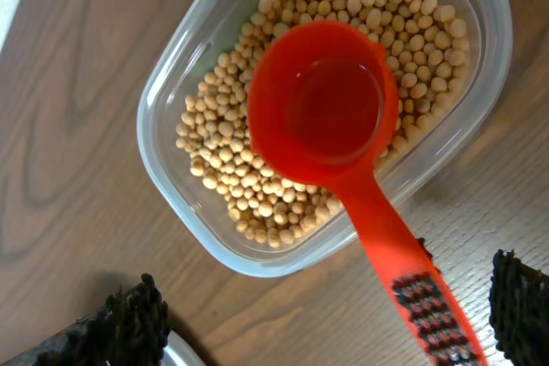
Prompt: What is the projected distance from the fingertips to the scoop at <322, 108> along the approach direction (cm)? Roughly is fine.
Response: About 8 centimetres along the axis.

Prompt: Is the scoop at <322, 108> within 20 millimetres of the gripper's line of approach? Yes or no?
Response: no

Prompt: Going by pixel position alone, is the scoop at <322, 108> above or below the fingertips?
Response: The scoop at <322, 108> appears above the fingertips in the image.

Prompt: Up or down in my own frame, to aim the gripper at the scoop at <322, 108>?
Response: Go up.

